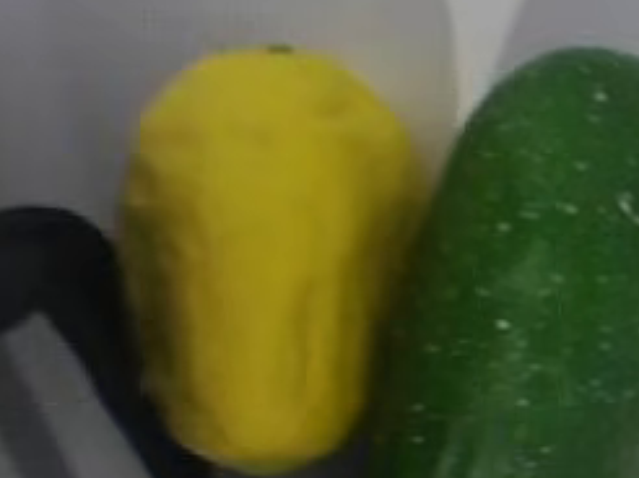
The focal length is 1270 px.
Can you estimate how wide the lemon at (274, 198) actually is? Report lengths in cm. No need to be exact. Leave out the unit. 5
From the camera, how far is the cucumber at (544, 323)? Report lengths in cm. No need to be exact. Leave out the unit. 18
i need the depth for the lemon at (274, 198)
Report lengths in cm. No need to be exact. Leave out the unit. 19
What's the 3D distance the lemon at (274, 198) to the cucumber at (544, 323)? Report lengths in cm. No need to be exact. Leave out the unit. 5
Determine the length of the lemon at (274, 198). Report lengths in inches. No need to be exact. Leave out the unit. 3
